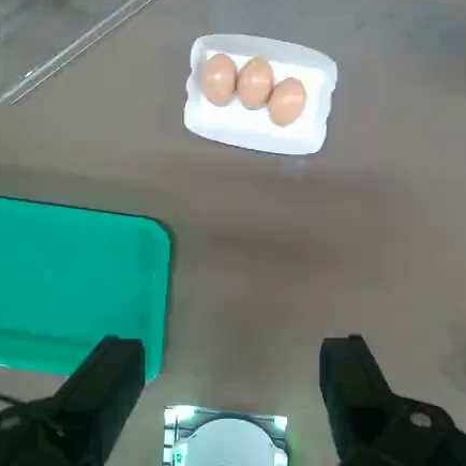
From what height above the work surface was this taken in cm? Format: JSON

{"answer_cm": 53.3}

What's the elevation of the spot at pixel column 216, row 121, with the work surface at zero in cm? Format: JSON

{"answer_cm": 1.5}

